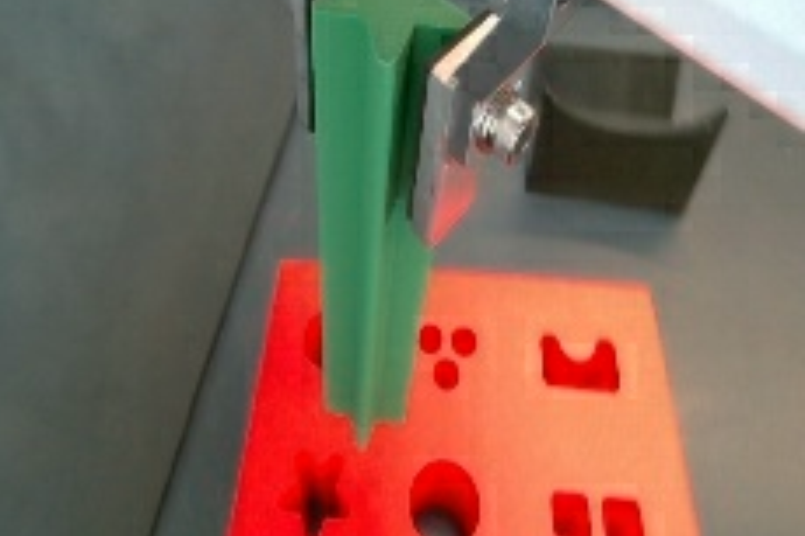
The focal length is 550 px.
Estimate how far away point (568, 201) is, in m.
0.433
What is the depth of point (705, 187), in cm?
43.0
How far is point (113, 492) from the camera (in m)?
0.314
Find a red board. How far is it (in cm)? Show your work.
Pixel: (540, 457)
Endpoints: (239, 485), (687, 485)
Apparent size = 687 - 239 = 448 px
Real size ≈ 22.8 cm
Distance from the camera = focal length · real size / apparent size = 550 · 22.8 / 448 = 28.0 cm
